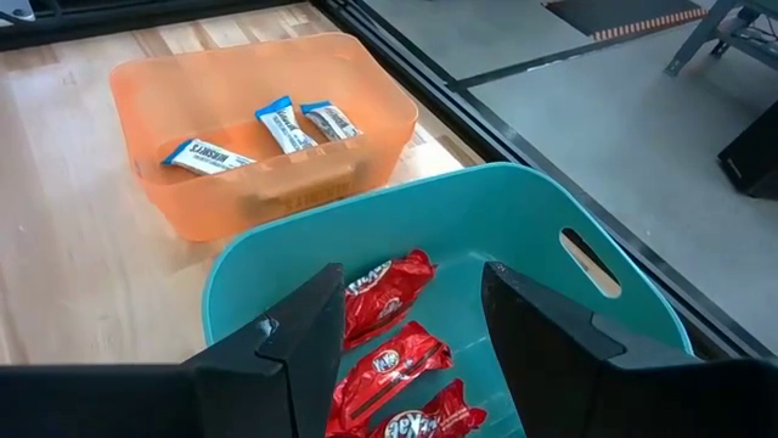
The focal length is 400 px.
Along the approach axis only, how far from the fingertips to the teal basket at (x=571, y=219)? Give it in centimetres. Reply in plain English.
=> 12.3 cm from the fingertips.
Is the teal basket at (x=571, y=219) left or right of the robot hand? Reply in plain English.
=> right
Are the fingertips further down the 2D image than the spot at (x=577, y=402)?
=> No.
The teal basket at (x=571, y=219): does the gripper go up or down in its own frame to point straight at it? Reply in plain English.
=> You'd move down.
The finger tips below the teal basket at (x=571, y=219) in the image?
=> Yes.
